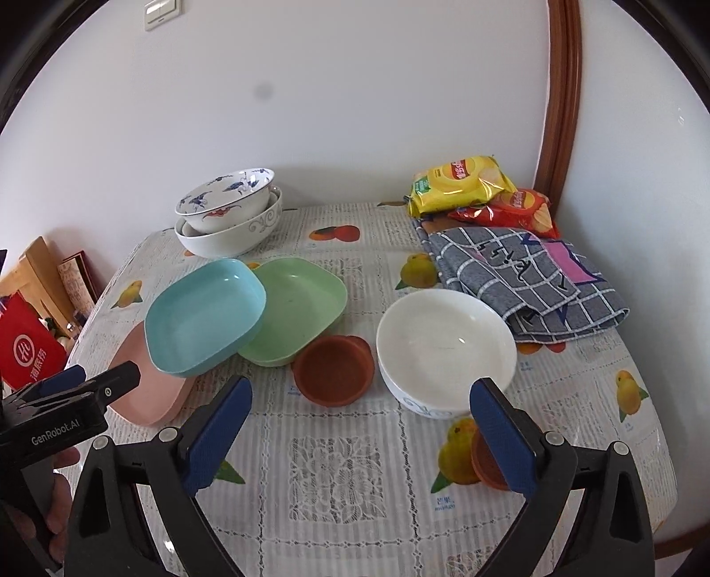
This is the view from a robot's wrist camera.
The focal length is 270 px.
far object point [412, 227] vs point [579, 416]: point [412, 227]
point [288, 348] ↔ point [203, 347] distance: 93 mm
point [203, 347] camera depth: 249 mm
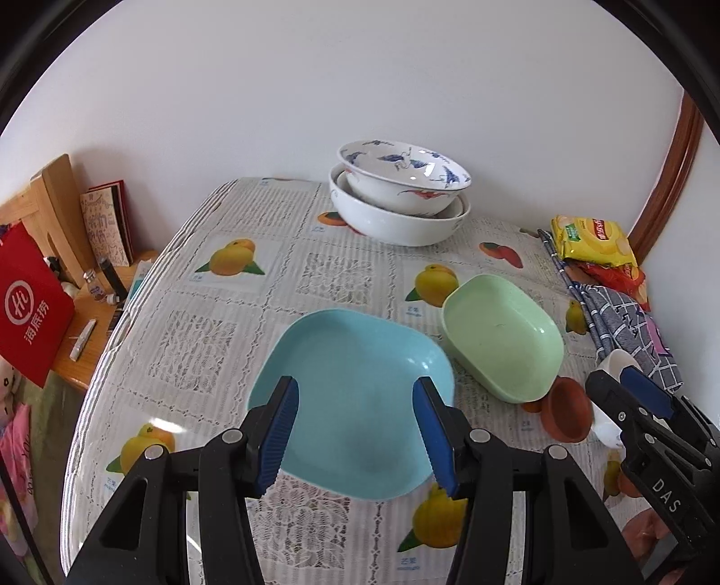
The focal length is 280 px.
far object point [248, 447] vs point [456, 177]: point [456, 177]
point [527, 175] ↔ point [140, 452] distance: 682 mm
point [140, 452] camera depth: 158 mm
